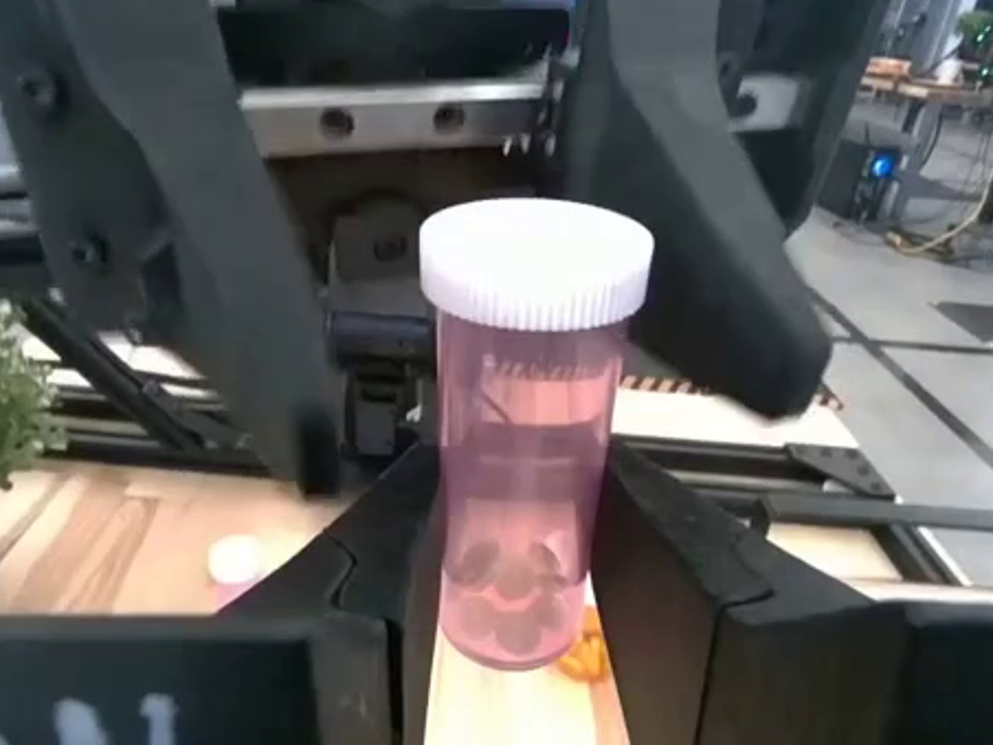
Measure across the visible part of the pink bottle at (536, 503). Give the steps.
Physical size ≈ 6.5 cm
Edges: (536, 201), (536, 666)
Size in the image = 666 − 201 = 465 px
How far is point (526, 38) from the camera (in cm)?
12.5
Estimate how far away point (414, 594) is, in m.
0.068
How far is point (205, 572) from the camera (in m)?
0.438
